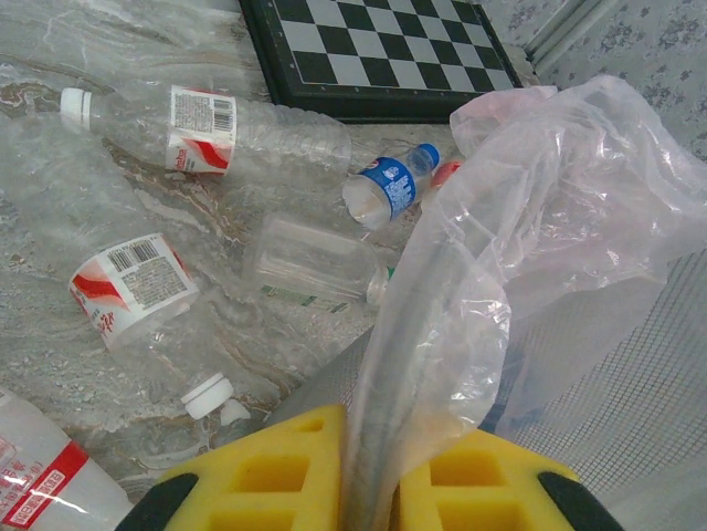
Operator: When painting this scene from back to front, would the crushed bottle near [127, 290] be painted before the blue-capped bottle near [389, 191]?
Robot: No
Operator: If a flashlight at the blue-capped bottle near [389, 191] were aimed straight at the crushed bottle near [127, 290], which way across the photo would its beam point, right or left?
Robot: Left
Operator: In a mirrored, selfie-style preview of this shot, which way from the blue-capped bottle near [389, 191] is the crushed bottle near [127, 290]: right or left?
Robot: Right
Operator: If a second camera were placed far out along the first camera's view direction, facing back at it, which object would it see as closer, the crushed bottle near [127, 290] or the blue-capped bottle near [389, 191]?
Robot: The blue-capped bottle
